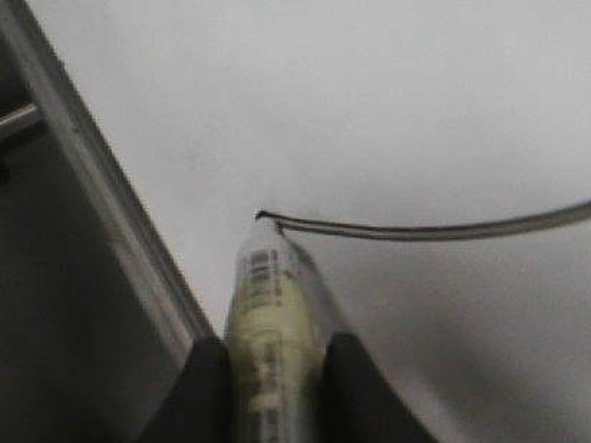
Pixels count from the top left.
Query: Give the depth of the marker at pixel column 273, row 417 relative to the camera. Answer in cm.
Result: 9.3 cm
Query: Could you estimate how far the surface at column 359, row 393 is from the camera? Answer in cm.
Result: 9.5 cm
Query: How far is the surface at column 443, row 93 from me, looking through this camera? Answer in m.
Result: 0.169 m
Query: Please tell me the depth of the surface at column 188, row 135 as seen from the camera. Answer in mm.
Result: 224 mm
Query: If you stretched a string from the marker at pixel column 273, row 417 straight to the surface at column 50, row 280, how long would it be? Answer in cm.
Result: 118.4 cm
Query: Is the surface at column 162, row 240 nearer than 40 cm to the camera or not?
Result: Yes
